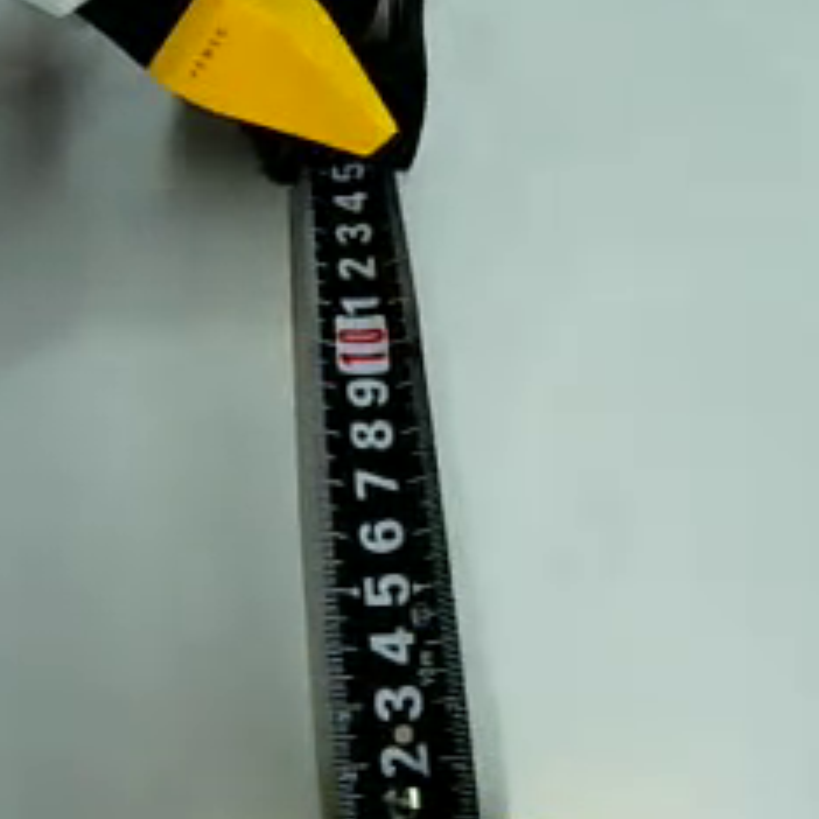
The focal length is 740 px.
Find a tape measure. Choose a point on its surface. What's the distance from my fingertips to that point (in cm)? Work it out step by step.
Where the fingertips would meet: at (441, 801), depth ≈ 12.5 cm
Tape measure: at (390, 656), depth ≈ 11.8 cm
Forward = object depth - fingertip depth = 11.8 - 12.5 = -0.7 cm
Right of the fingertips ≈ -0.9 cm
Down from the fingertips ≈ -3.0 cm
Distance = sqrt(forward^2 + right^2 + down^2) = sqrt((-0.7)^2 + (-0.9)^2 + (-3.0)^2) = 3.2 cm
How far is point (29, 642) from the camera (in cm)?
14.0
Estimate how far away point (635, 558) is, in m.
0.15
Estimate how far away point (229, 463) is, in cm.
15.4
